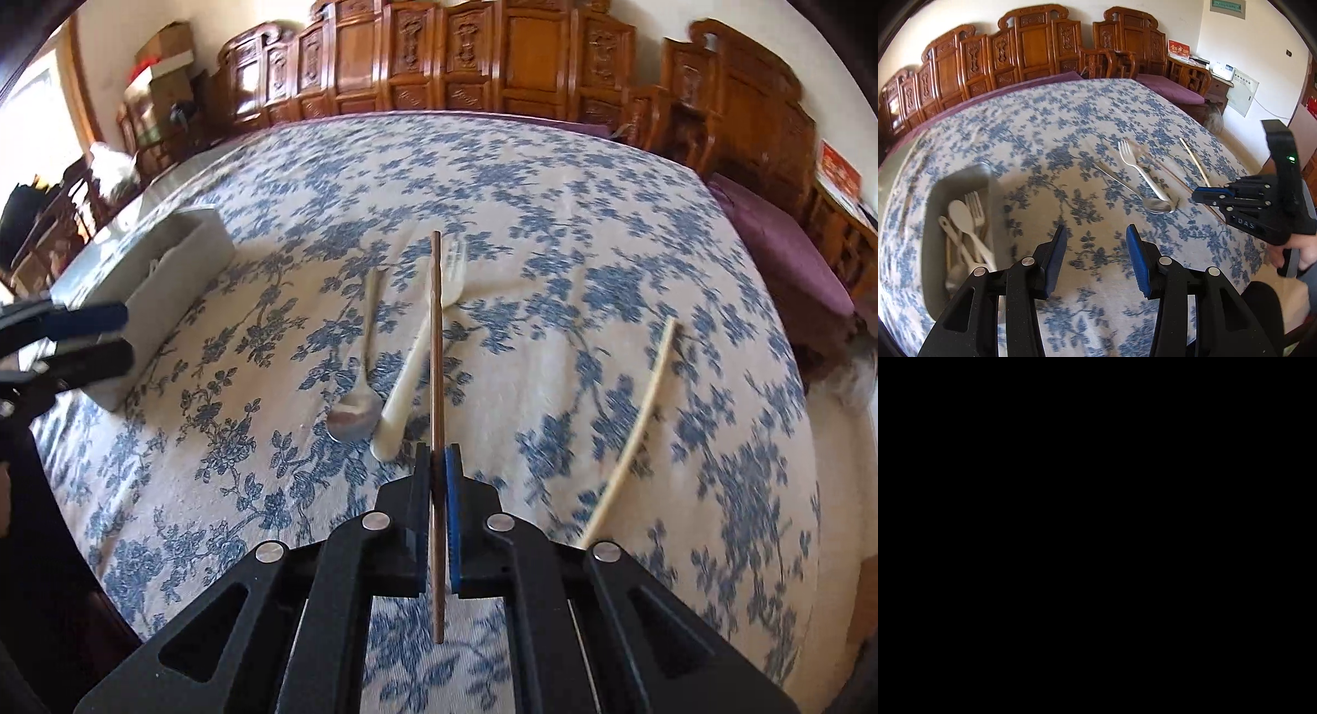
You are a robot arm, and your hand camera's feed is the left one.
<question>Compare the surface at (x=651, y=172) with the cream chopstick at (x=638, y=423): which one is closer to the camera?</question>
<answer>The cream chopstick at (x=638, y=423), I think.</answer>
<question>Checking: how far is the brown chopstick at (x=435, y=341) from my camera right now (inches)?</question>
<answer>Close to 6 inches.</answer>
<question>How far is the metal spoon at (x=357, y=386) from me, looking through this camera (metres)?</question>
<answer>Roughly 0.19 metres from the viewpoint.</answer>
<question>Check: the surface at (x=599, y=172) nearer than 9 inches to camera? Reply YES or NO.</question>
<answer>NO</answer>
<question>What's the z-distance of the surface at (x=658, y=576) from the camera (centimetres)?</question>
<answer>It's about 11 centimetres away.</answer>
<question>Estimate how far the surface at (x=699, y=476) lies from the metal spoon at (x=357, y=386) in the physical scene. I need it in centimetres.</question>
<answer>~20 centimetres</answer>
